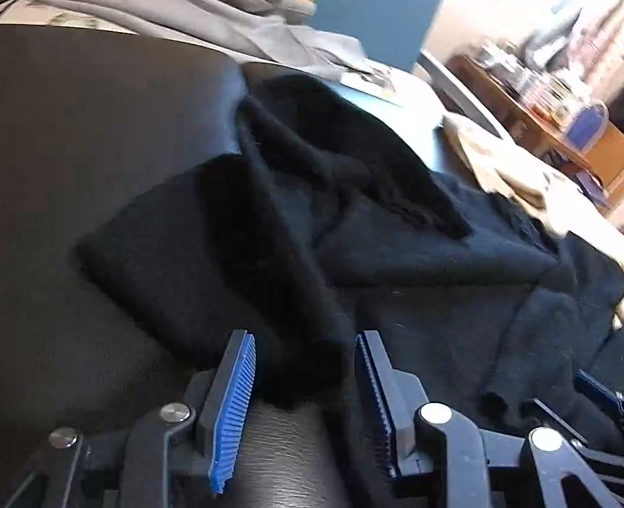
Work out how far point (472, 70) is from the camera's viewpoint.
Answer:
123.1 cm
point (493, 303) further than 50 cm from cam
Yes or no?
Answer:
no
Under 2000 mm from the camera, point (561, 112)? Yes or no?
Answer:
yes
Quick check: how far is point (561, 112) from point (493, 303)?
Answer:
148.2 cm
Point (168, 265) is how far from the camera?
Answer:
17.2 cm
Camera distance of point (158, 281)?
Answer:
16.5 cm
